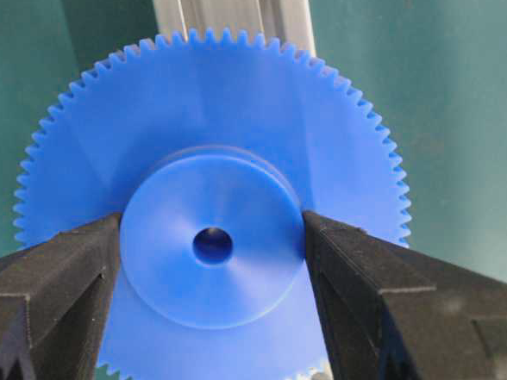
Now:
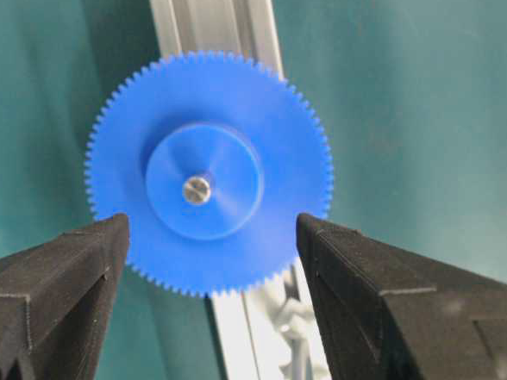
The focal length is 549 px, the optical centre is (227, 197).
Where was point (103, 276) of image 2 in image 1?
on the gripper
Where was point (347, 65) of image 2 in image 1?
[392, 46]
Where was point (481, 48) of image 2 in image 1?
out of view
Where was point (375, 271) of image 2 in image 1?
on the gripper
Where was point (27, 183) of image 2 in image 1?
out of view
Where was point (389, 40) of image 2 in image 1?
[446, 16]
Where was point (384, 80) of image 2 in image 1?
[436, 67]
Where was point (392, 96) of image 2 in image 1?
[445, 88]
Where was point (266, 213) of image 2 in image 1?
hidden
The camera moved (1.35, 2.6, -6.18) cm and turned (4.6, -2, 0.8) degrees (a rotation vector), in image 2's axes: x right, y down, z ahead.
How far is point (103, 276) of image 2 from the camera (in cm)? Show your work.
Same point in image 1: it moves with the camera, so can't triangulate
Depth ≈ 14.3 cm
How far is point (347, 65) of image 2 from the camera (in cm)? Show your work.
Same point in image 1: (392, 46)
Lens distortion: small
Without the rotation = (392, 46) rotated by (-4.6, 2, -0.8) degrees = (408, 89)
Disparity in x = 408 - 347 = 61 px
Pixels from centre = 408 - 227 = 181 px
Depth = (focal length · move right - pixels from centre · move ahead) / disparity = (549 · 1.35 - 181 · (-6.18)) / 61 = (741.15 - (-1118.58)) / 61 = 1859.73 / 61 = 30.5 cm
